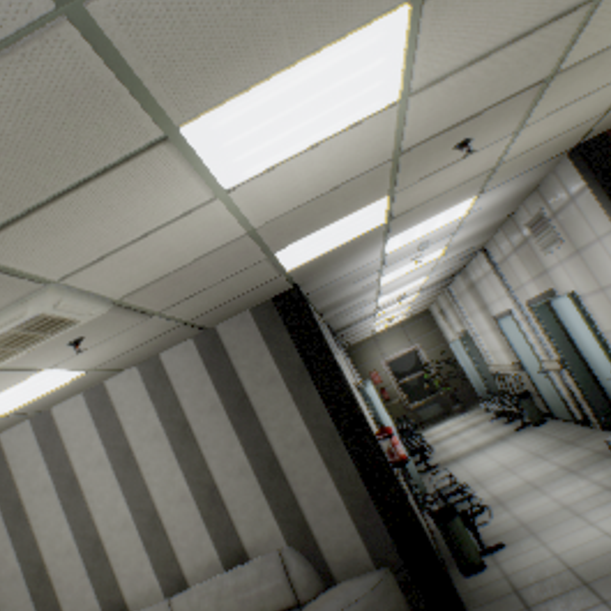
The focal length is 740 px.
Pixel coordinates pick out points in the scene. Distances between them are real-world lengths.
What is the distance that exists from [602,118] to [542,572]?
4.09 metres

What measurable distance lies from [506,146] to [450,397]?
18929 mm

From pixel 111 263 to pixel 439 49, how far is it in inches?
76.7

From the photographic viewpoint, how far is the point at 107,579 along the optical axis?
7.53 m

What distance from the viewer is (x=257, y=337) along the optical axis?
763cm

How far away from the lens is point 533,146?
6.55 metres

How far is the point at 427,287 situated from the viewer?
16.3m

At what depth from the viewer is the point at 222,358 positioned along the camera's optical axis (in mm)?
7639

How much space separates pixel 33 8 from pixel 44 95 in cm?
41

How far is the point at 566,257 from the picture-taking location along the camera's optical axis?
968 cm

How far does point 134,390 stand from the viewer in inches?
302

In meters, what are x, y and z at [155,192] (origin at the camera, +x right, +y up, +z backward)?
(-0.68, 0.51, -3.19)

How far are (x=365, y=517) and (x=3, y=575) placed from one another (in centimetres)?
378

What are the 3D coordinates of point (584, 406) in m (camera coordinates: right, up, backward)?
(4.22, -1.50, -12.89)

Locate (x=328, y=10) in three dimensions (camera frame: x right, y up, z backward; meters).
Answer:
(0.07, 0.98, -2.40)

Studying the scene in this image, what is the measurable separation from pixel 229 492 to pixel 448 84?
4.99m

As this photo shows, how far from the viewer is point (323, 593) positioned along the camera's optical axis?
7168 millimetres

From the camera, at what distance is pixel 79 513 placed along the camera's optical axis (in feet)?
24.9
